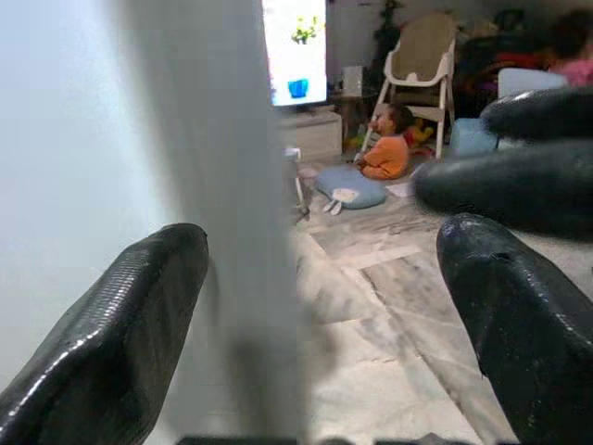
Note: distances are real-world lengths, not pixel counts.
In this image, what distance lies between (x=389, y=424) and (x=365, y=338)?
0.271m

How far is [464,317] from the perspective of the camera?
0.087 m

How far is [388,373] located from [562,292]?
109.6 centimetres

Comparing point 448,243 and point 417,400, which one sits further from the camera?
point 417,400

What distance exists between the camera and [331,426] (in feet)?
3.068

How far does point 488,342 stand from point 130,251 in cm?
7.7

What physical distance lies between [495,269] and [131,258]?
0.072 meters

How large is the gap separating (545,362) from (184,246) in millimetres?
74

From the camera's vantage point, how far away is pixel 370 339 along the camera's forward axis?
1159 mm

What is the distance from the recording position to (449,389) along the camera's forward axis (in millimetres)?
1003

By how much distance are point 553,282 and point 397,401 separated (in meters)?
1.049

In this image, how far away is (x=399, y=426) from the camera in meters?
0.929

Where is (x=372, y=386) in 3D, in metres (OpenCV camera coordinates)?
(0.201, 0.446, 1.023)

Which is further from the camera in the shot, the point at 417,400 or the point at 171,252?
the point at 417,400

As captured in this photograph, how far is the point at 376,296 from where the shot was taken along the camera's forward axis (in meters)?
1.332

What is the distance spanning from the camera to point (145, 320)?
6.4 centimetres

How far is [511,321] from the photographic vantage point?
0.228 feet

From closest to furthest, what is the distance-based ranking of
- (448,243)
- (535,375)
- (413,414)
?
(535,375) → (448,243) → (413,414)

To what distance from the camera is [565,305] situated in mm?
61

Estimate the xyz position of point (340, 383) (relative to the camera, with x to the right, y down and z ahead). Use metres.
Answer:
(0.117, 0.443, 1.035)

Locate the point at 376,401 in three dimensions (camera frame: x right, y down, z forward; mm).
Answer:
(206, 470, 984)

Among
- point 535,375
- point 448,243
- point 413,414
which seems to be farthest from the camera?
point 413,414

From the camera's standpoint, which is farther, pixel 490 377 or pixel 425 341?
pixel 425 341
